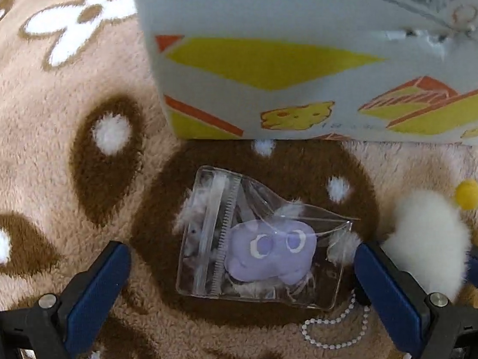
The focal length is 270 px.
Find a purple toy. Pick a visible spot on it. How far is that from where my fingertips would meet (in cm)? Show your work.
Where the fingertips would meet: pixel (242, 236), depth ≈ 13.1 cm
Purple toy: pixel (279, 248), depth ≈ 10.9 cm
Forward = object depth − fingertip depth = 10.9 − 13.1 = -2.2 cm
Right of the fingertips ≈ 1.6 cm
Down from the fingertips ≈ 0.0 cm
Distance = √(forward² + right² + down²) = √((-2.2)² + 1.6² + 0.0²) = 2.7 cm
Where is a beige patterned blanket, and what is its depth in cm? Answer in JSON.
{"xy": [42, 153], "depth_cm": 10.6}
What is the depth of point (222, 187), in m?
0.119
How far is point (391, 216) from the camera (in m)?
0.128
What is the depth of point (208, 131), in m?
0.110
